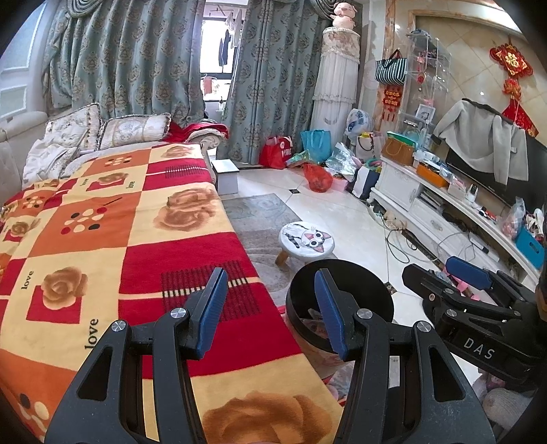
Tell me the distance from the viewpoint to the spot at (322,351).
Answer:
28.1 centimeters
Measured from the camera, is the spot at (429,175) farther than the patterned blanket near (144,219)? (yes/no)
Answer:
yes
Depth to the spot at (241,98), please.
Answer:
192.0 centimeters
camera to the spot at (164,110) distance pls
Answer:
151.9 centimeters
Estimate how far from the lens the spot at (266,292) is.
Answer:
32.5 centimeters
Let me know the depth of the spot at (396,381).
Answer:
54.7 centimeters
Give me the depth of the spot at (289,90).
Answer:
204.3 centimeters
